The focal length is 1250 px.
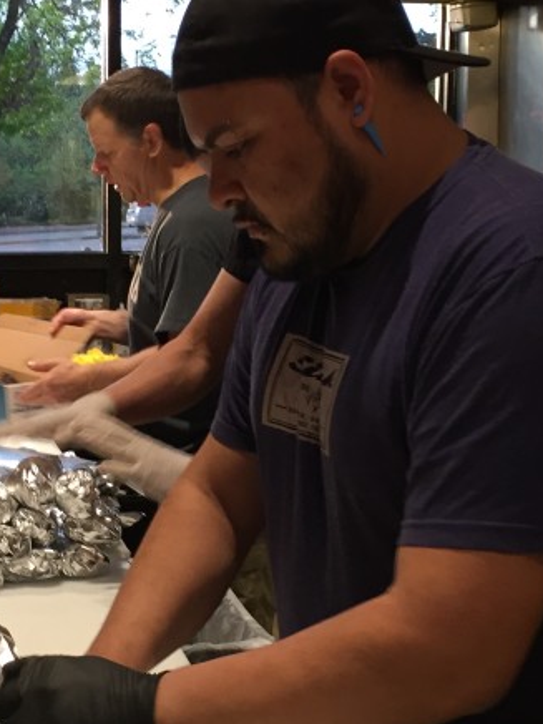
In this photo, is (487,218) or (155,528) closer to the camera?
(487,218)

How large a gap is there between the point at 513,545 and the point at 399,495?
7.5 inches

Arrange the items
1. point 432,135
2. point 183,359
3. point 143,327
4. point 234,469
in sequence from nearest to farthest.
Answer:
point 432,135 → point 234,469 → point 183,359 → point 143,327

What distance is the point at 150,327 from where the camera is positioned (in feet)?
9.96

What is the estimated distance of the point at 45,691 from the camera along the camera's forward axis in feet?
3.68

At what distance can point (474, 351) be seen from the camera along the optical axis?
106 centimetres

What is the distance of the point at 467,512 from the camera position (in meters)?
1.03

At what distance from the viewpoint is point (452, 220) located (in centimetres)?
116

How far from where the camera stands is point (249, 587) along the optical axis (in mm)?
2805

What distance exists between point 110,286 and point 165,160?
106 inches

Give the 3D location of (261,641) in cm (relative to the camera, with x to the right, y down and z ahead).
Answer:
(-2, 40, 179)

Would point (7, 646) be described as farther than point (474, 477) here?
Yes

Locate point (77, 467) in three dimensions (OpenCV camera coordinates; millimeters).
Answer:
(-387, 210, 2464)

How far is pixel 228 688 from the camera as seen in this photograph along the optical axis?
110cm

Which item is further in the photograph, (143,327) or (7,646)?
(143,327)

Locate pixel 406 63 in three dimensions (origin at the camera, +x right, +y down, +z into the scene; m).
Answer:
(0.13, -0.29, 1.25)

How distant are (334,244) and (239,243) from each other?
81cm

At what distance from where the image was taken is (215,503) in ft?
5.15

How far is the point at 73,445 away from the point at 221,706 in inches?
63.3

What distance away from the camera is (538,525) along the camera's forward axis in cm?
102

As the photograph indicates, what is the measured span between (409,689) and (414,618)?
2.5 inches

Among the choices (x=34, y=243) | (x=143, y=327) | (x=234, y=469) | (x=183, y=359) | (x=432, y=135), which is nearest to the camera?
(x=432, y=135)

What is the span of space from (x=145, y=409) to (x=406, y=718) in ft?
5.07
